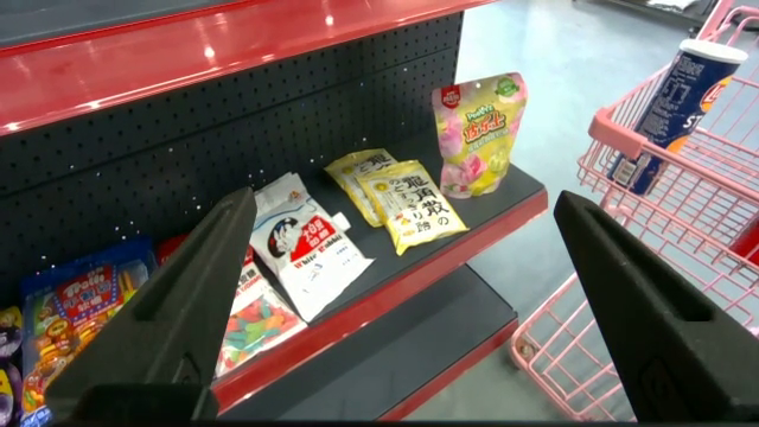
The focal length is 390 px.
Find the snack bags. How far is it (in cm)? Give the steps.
Position in the image: (480, 119)
Edge pixels: (478, 78), (488, 193)
Size in pixels = sqrt((488 - 478)^2 + (193 - 78)^2) = 115 px
Real size ≈ 20.4 cm
Distance from the camera = focal length * real size / size in pixels = 390 * 20.4 / 115 = 69.2 cm
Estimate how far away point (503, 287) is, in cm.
112.8
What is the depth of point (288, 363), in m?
0.541
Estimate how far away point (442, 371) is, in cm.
86.9
